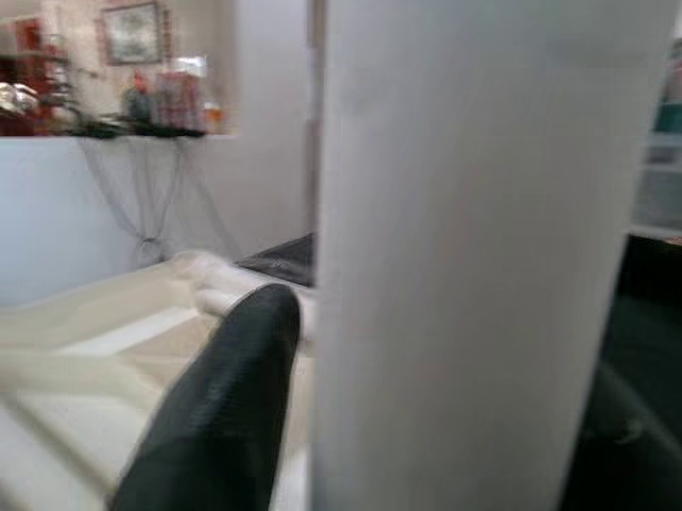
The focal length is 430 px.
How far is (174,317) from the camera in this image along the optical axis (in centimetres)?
44.4

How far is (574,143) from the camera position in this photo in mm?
47

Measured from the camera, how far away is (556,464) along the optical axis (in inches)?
2.30

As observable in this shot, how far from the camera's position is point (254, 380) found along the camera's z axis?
66 mm

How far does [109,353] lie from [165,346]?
0.046 meters

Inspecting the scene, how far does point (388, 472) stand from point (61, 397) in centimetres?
36.2

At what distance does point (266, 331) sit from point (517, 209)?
47 millimetres

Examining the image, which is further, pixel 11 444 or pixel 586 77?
pixel 11 444

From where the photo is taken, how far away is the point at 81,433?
0.291 metres

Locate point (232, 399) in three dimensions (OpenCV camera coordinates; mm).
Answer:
(-16, 21, 62)

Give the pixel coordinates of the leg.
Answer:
[480, 257]

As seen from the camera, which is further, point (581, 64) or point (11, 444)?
point (11, 444)

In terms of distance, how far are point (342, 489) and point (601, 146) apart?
0.182 feet

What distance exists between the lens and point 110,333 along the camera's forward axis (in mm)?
429

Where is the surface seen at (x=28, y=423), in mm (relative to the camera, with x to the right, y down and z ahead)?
(-216, 116, 290)

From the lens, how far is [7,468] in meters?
0.239

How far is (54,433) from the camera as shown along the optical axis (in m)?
0.286
